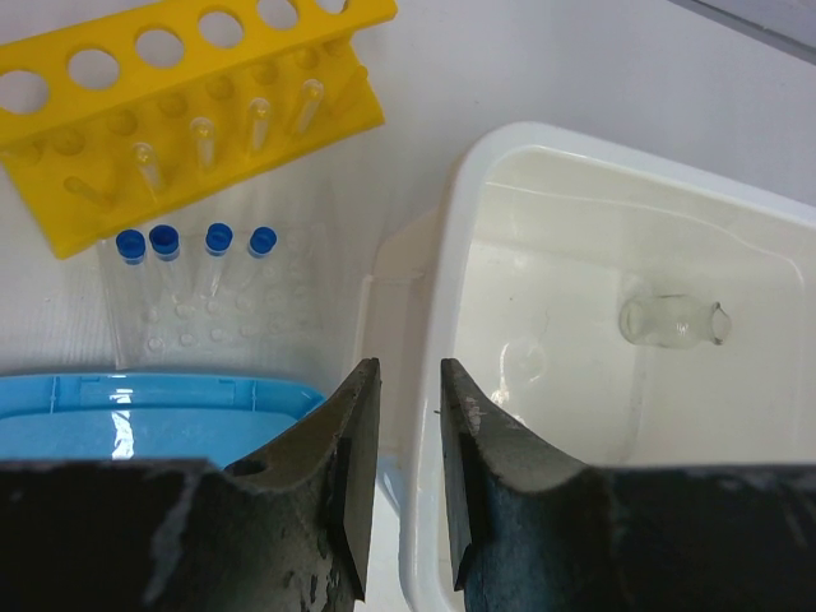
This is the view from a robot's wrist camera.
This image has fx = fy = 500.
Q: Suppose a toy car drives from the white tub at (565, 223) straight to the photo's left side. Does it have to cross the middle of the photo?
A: Yes.
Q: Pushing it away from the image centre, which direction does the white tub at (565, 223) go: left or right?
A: Right.
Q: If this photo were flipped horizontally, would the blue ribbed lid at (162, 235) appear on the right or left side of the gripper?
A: Right.
